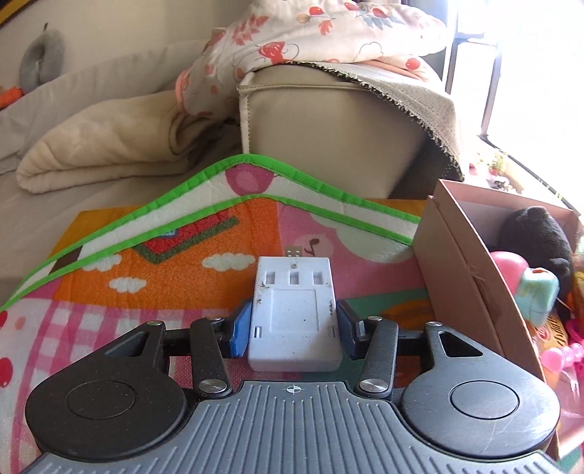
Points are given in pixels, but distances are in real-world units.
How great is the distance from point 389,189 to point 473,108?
2712 mm

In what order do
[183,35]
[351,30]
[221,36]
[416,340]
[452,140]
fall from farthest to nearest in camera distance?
[183,35] → [221,36] → [351,30] → [452,140] → [416,340]

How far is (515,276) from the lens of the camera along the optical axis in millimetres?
116

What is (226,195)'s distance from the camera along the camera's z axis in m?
0.256

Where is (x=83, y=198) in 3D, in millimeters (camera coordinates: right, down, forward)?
(-385, -77, 391)

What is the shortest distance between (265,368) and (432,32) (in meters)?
0.410

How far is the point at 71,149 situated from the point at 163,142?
8.37 inches

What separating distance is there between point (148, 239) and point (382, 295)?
0.192 meters

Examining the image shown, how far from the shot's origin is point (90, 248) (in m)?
0.202

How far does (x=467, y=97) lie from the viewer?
6.757 ft

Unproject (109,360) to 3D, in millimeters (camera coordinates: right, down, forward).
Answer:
(-53, 35, 61)

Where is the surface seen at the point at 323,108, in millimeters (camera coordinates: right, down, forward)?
(28, -120, 227)

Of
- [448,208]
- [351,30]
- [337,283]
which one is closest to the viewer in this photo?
[448,208]

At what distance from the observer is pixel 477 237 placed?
0.408 ft

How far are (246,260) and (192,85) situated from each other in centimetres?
26.8

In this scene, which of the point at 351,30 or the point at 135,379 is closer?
the point at 135,379

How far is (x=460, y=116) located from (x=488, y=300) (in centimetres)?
20.0

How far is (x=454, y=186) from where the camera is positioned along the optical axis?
17.5cm

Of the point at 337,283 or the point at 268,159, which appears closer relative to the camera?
the point at 337,283

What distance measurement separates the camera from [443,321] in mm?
150

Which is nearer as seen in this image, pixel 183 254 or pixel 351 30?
pixel 183 254

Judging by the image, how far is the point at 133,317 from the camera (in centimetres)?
15.5

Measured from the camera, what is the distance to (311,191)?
26.7 cm
